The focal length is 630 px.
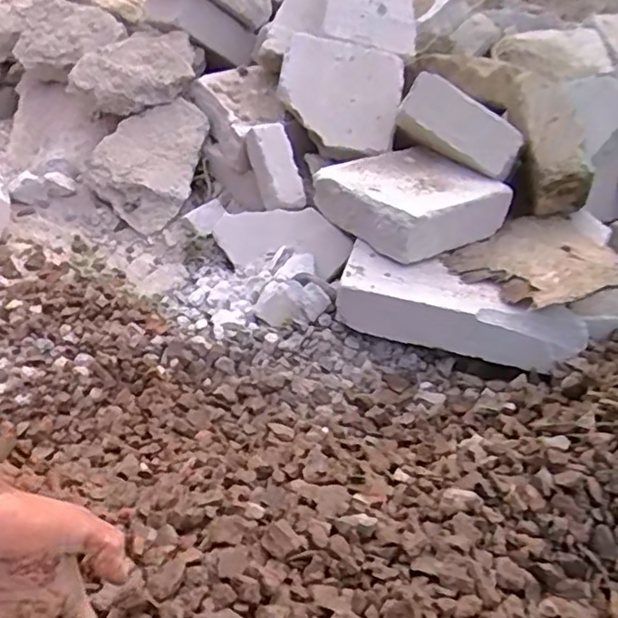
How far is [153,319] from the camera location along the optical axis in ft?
3.001

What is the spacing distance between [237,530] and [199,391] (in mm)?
346

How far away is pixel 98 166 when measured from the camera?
40.32 inches

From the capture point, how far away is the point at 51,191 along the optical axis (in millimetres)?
1069

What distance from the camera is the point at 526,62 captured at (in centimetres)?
129.5

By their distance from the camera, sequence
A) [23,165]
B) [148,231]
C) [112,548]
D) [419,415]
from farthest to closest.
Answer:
[23,165]
[148,231]
[419,415]
[112,548]

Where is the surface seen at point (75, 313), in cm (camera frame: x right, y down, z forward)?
(-33.2, 0.7, 89.4)

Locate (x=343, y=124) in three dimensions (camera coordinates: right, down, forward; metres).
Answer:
(0.057, -0.300, 1.024)

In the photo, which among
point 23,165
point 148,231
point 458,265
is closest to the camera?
point 458,265

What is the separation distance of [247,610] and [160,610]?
6.0 cm

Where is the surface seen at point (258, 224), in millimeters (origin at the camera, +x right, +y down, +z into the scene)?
(-79, -133, 989)

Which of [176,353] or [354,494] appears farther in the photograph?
[176,353]

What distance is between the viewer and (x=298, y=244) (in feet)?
3.173

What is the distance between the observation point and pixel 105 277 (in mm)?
973

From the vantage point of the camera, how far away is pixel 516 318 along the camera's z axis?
32.67 inches

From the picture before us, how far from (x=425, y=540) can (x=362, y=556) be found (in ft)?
0.165

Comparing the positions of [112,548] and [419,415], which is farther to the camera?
[419,415]

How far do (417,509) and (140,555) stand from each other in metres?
0.238

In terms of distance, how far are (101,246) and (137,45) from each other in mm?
372

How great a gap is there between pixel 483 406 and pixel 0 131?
1.005 meters

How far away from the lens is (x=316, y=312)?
896 mm

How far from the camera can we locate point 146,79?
106.5 cm

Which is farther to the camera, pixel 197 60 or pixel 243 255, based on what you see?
pixel 197 60
